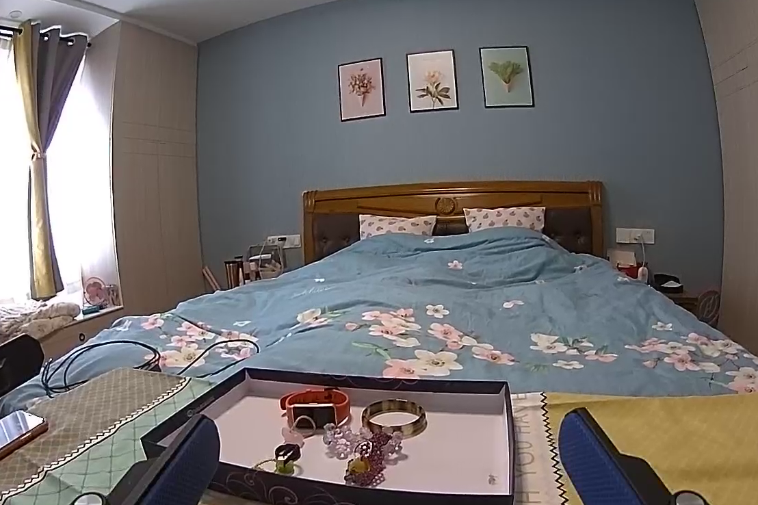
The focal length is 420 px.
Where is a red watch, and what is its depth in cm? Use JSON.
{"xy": [310, 408], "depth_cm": 38.6}
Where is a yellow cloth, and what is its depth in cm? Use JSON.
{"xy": [732, 443], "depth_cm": 26.9}
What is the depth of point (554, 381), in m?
0.636
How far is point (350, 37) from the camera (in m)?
2.371
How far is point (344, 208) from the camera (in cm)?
252.1
